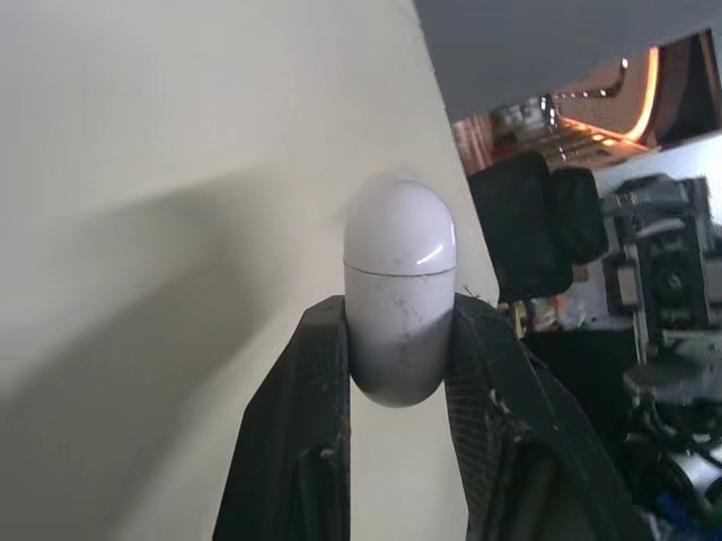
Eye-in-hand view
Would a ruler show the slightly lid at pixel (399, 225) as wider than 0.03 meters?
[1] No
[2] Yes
[1] No

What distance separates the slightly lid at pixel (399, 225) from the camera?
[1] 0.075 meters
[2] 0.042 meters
[1] 0.075 meters

